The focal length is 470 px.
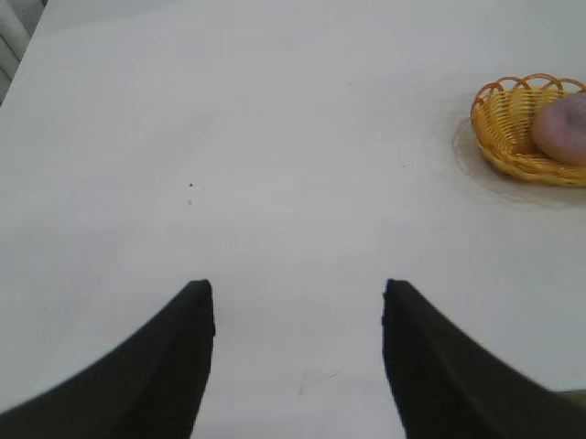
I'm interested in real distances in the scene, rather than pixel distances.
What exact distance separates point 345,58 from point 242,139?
0.166 m

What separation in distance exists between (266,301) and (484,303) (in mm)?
163

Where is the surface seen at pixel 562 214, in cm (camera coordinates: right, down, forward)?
(22.3, 0.6, 40.3)

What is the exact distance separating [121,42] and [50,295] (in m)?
0.318

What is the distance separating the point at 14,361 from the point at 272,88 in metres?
0.335

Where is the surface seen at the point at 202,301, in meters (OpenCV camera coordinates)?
(-0.022, 0.022, 0.109)

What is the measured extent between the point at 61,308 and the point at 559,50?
1.866 feet

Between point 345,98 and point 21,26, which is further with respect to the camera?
point 21,26

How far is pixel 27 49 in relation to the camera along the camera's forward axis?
549mm

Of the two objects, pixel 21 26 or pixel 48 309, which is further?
pixel 21 26

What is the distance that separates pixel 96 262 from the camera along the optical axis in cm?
37.6

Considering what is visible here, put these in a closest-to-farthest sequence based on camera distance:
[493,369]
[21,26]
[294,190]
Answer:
[493,369]
[294,190]
[21,26]

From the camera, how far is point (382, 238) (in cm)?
39.1

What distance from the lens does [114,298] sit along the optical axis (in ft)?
1.174

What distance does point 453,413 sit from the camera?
0.075 m

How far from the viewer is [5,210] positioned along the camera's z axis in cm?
40.4

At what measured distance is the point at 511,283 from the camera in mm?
365

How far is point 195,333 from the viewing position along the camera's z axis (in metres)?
0.104

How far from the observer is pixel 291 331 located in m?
0.343

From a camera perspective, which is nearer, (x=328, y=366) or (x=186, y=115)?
(x=328, y=366)

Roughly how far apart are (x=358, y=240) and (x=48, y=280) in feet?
0.801

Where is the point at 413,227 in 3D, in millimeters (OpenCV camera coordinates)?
(96, 17, 398)

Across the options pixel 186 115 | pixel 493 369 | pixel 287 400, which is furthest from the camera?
pixel 186 115
